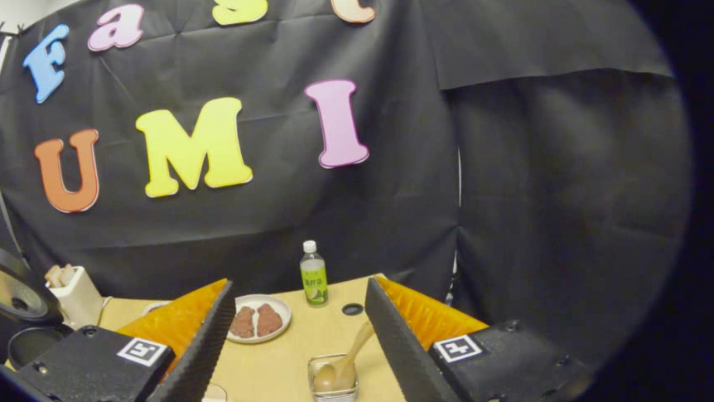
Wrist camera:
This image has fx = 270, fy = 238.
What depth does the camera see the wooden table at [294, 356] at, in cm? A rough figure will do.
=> 47 cm.
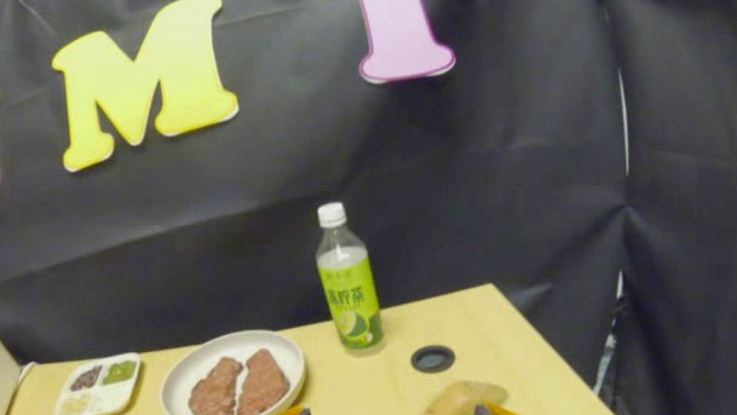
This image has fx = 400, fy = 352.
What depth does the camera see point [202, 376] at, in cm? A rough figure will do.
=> 45 cm.
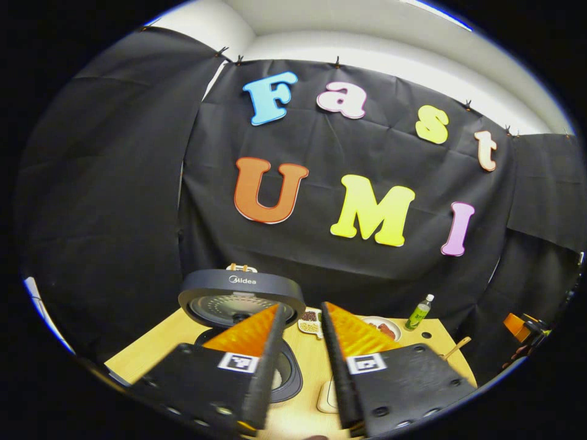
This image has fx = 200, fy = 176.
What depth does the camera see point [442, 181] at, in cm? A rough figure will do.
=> 67 cm.
